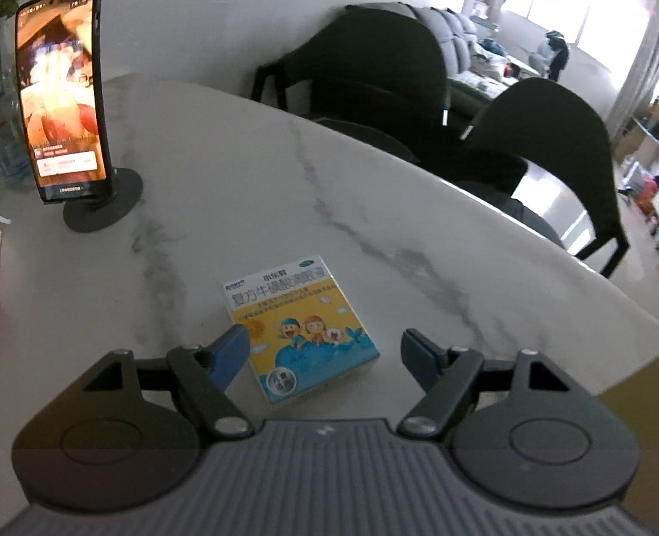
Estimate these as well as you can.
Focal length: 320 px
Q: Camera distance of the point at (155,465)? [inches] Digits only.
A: 1.8
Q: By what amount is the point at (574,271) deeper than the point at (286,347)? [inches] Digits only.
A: 3.5
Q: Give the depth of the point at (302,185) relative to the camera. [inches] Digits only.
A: 10.1
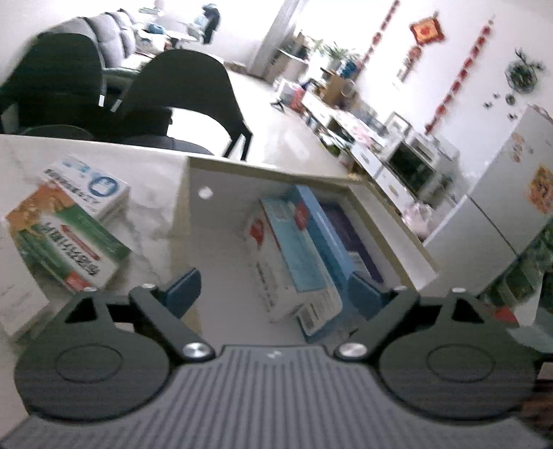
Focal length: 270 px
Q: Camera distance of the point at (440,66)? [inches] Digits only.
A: 69.1
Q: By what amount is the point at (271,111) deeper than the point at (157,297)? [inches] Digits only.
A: 116.8
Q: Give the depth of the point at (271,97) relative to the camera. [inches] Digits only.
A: 140.2
